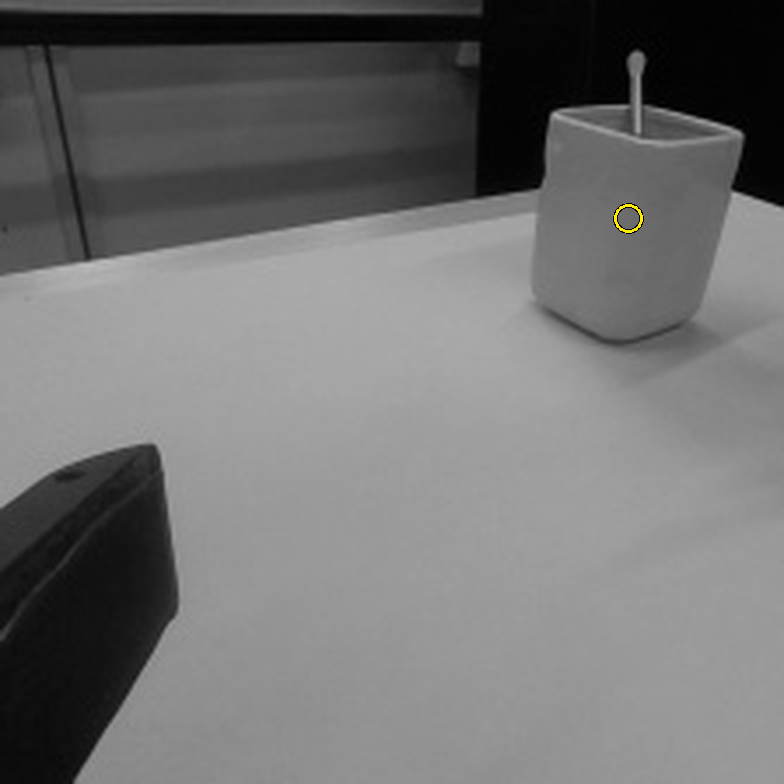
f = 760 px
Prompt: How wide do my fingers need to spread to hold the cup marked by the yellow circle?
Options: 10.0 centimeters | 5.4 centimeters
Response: 10.0 centimeters

